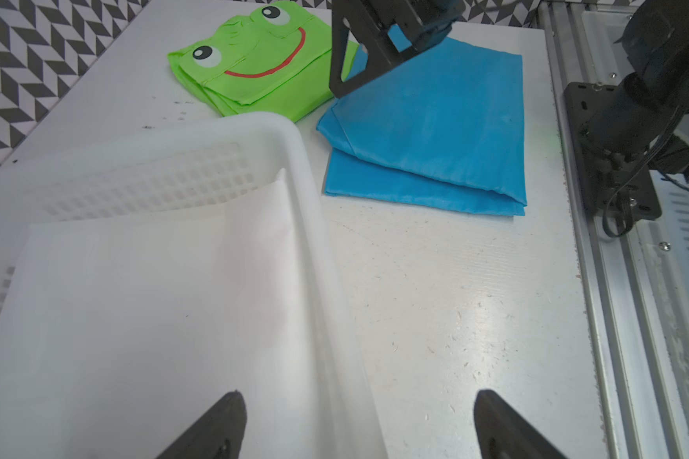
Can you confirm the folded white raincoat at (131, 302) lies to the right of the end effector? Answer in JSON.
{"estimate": false}

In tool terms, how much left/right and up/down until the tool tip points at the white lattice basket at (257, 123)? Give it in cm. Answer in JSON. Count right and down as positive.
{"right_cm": -6.6, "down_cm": -6.8}

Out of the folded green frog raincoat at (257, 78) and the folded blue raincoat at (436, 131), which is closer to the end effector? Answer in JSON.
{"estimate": "folded blue raincoat"}

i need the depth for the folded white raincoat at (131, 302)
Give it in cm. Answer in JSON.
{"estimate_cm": 25.1}

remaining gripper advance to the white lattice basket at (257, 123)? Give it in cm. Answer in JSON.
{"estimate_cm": 18.3}

